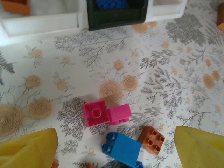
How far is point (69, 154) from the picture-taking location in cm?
18.0

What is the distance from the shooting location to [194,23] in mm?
384

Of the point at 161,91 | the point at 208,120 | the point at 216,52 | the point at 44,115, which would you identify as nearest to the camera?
the point at 44,115

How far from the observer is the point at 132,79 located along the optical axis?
0.251 metres

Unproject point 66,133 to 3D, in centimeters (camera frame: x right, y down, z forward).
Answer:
(-6.4, 6.7, 18.6)

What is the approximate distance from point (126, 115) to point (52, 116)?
0.101 metres

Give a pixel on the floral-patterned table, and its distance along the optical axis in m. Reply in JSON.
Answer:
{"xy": [175, 70], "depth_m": 0.300}

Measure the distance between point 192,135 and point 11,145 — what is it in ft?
0.321

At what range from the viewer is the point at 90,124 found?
0.180 metres

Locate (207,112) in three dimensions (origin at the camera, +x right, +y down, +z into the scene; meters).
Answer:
(0.209, 0.062, 0.299)

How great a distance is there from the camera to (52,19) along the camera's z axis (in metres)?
0.180

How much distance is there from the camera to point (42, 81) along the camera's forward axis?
193 mm

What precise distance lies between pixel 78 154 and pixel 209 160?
164 mm

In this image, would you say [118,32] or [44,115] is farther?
[118,32]

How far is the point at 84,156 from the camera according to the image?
18.6 cm

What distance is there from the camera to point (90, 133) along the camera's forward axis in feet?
0.649

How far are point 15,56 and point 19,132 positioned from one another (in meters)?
0.104

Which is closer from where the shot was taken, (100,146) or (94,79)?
(100,146)
